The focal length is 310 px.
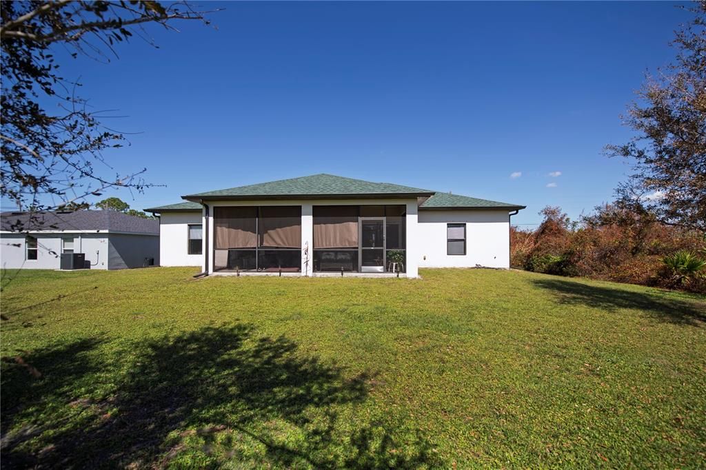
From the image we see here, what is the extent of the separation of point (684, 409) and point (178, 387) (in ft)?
17.1

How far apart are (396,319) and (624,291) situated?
8.92 metres

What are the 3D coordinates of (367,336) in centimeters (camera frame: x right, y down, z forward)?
(23, 167, 506)

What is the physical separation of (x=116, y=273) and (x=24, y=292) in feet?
17.1

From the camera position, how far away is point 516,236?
19.2 m

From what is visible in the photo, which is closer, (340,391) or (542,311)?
(340,391)

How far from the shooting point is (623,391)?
339cm

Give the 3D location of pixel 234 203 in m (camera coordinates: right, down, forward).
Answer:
(-4.70, -1.25, 12.28)

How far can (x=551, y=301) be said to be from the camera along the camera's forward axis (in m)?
7.95

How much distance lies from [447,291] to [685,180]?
5514 mm

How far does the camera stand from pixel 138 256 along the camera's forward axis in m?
19.4

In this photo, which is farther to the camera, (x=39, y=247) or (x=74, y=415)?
(x=74, y=415)

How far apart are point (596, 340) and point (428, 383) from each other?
347cm

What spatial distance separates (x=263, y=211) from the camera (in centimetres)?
1241

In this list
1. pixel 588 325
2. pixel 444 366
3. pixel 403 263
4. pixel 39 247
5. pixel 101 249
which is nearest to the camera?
pixel 39 247

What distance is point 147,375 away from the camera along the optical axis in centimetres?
367

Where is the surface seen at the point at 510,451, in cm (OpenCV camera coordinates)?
(124, 170, 243)

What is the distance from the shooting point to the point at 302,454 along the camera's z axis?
235 centimetres

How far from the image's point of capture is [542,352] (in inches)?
176

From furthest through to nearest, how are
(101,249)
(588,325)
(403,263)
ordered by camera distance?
1. (101,249)
2. (403,263)
3. (588,325)

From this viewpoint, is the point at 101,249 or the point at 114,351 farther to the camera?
the point at 101,249

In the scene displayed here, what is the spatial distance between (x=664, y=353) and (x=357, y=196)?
29.0ft

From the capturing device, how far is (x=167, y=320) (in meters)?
6.03
